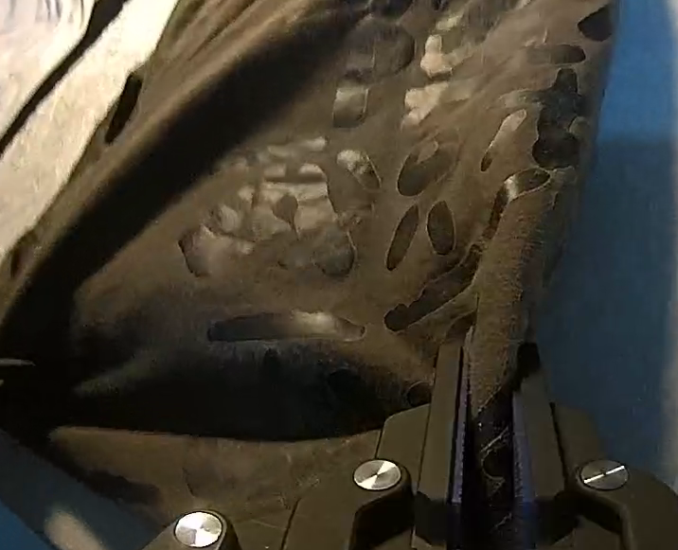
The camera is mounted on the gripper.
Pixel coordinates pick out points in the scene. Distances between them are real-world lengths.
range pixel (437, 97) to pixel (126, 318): 0.116 metres
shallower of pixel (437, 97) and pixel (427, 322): Pixel (427, 322)
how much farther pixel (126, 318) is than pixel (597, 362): 0.033 metres
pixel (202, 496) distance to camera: 0.143 metres
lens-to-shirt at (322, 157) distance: 0.178 metres
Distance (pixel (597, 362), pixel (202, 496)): 0.108 metres
